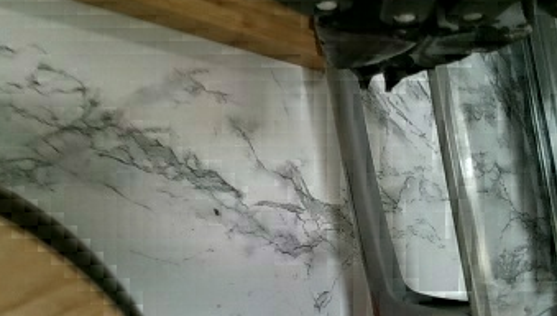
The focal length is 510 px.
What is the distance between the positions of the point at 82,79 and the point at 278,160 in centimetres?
11.1

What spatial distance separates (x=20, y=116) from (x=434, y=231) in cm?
25.8

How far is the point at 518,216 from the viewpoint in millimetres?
385

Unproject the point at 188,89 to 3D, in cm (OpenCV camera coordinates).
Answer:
(-4.8, -3.6, 27.2)

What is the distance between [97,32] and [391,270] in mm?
194

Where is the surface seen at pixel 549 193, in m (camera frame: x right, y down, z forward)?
(0.205, 0.027, 0.380)

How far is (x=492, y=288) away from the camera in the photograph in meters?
0.246

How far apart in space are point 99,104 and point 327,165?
13.5cm

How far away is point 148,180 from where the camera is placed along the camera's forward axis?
0.832 feet

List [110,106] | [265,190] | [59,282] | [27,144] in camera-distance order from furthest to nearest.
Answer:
[265,190]
[110,106]
[27,144]
[59,282]

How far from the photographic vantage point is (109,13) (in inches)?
10.16

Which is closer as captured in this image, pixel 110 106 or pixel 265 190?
pixel 110 106

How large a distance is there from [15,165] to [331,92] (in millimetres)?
165

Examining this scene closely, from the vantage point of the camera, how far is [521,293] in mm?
364

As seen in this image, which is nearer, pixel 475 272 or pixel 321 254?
pixel 475 272

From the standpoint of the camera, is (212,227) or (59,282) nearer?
(59,282)

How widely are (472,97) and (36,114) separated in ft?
0.974

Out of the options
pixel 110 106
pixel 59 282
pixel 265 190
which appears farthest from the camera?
pixel 265 190

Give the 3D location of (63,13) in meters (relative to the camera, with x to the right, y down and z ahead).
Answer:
(-0.103, -0.069, 0.247)

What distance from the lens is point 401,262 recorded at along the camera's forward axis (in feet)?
1.069

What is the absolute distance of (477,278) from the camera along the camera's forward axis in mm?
241

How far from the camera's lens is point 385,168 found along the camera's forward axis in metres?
0.332

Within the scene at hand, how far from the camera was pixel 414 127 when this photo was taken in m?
0.350
